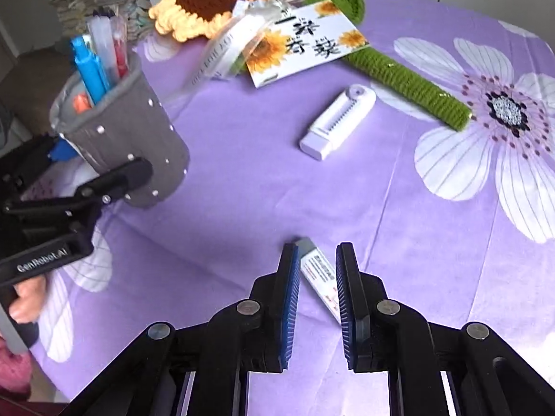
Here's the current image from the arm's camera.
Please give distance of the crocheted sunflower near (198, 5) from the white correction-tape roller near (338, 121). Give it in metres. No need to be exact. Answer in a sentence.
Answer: The estimated distance from the white correction-tape roller near (338, 121) to the crocheted sunflower near (198, 5) is 0.23 metres.
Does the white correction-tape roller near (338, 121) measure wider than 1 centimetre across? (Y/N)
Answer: Y.
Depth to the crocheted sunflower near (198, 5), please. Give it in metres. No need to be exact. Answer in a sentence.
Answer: Along the camera's viewing axis, the crocheted sunflower near (198, 5) is 0.28 metres out.
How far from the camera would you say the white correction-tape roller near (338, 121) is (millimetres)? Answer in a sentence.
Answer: Relative to the camera, the white correction-tape roller near (338, 121) sits at a depth of 212 millimetres.
